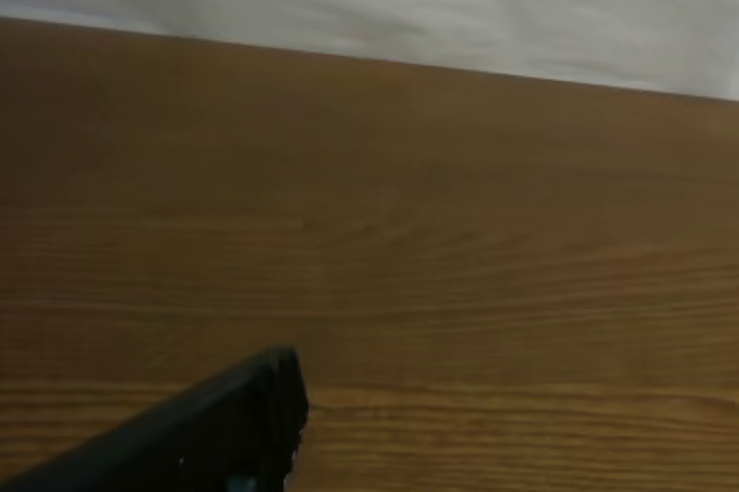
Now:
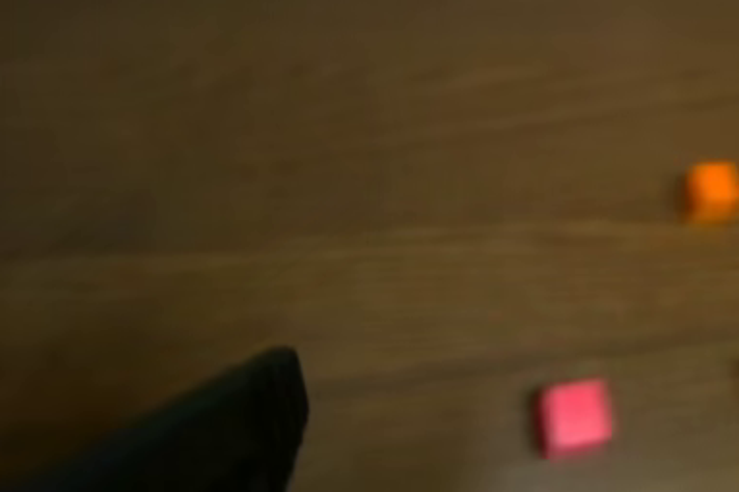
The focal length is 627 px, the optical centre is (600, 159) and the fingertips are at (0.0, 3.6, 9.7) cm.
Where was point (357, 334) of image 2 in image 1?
[517, 488]
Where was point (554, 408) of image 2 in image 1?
out of view
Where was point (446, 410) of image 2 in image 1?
out of view
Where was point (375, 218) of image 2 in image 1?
[532, 371]
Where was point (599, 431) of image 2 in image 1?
out of view
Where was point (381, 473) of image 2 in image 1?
out of view
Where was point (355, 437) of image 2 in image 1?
out of view
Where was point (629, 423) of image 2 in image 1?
out of view
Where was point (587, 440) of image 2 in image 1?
out of view
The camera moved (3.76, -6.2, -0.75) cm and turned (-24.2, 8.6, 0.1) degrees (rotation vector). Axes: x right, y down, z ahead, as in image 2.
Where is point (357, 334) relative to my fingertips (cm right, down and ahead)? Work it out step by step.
Same point in image 1: (517, 488)
Lens distortion: small
With the camera's turn undone = (517, 488) rotated by (24.2, -8.6, -0.1) degrees = (433, 202)
Shift in y = 202 − 334 = -132 px
Pixels from centre = 202 − 159 = 43 px
Depth = (focal length × move down − pixels from centre × move ahead) / shift = (627 × (-6.2) − 43 × (-0.75)) / (-132) = (-3887.4 − (-32.25)) / (-132) = -3855.15 / (-132) = 29.2 cm
Right of the camera = (x − centre x) × depth / focal length = (357 − 600) × 29.2 / 627 = -11.3 cm
Down from the camera = (y − centre y) × depth / focal length = (334 − 159) × 29.2 / 627 = 8.1 cm
From the fingertips = (right, down, depth) − fingertips = (-11.3, 8.1, 29.2) − (0.0, 3.6, 9.7) = (-11.3, 4.5, 19.5) cm
Between the fingers? no
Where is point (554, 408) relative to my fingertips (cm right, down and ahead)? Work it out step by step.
Same point in image 1: out of view, so can't triangulate
Depth ≈ 28.1 cm
Right of the camera = (x − centre x) × depth / focal length = (554 − 600) × 28.1 / 627 = -2.1 cm
Down from the camera = (y − centre y) × depth / focal length = (408 − 159) × 28.1 / 627 = 11.2 cm
From the fingertips = (right, down, depth) − fingertips = (-2.1, 11.2, 28.1) − (0.0, 3.6, 9.7) = (-2.1, 7.6, 18.4) cm
Between the fingers? no
